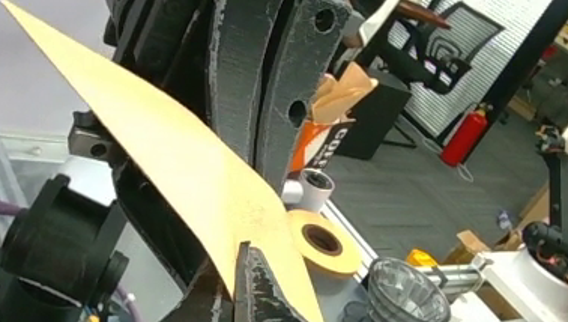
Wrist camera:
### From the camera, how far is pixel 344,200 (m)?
2.87

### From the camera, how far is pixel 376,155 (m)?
3.54

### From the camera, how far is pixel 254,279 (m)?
0.11

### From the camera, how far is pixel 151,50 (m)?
0.22

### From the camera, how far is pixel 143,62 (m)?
0.22

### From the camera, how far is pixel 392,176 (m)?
3.39

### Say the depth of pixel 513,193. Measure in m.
4.15

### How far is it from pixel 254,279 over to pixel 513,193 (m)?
4.28

